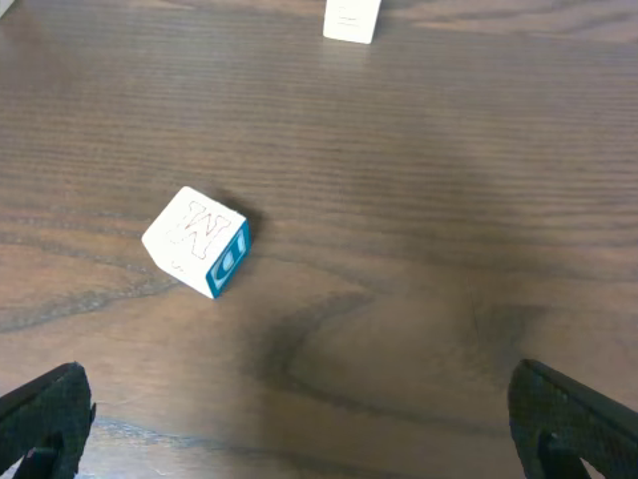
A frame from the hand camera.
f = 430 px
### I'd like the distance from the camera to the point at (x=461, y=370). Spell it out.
eighteen centimetres

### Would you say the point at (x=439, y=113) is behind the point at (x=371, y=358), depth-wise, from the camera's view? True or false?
true

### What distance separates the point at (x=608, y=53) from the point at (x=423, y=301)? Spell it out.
twenty-one centimetres

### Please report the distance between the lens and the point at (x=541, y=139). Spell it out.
twenty-four centimetres

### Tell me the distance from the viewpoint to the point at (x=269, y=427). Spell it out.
sixteen centimetres

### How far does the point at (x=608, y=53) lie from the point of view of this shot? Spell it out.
twenty-seven centimetres

